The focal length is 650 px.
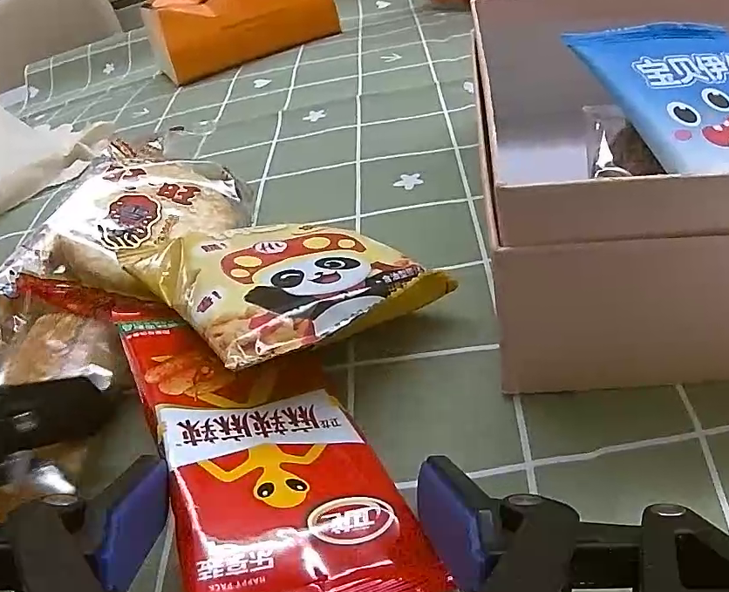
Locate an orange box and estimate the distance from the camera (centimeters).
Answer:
[249, 15], 49.9 centimeters

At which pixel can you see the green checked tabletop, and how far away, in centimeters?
(370, 92), 41.0 centimeters

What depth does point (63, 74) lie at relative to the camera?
2.097 feet

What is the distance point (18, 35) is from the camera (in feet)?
3.899

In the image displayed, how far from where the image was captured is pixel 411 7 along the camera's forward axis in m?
0.561

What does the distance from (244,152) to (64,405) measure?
23.3 centimetres

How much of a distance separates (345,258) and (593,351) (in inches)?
3.28

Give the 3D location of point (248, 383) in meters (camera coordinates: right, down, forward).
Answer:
(-0.033, 0.025, 0.183)

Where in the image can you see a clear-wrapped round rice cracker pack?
(143, 222)

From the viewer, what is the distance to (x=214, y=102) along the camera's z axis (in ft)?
1.501

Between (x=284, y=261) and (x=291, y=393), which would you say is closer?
(x=291, y=393)

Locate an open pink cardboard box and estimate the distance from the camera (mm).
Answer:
(718, 293), 156 mm

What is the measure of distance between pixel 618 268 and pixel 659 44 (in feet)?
0.464

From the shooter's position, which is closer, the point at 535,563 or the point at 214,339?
the point at 535,563

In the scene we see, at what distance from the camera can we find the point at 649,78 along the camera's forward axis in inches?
8.83

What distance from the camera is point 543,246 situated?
0.156 m

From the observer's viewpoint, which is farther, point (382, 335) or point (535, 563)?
point (382, 335)

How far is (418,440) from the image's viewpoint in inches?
7.12

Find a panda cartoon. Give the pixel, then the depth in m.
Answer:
(293,293), 0.194 m

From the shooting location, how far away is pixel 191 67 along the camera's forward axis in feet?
1.643

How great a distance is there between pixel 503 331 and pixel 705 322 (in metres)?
0.058

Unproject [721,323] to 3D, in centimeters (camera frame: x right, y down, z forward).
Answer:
(10.0, 0.7, 16.1)
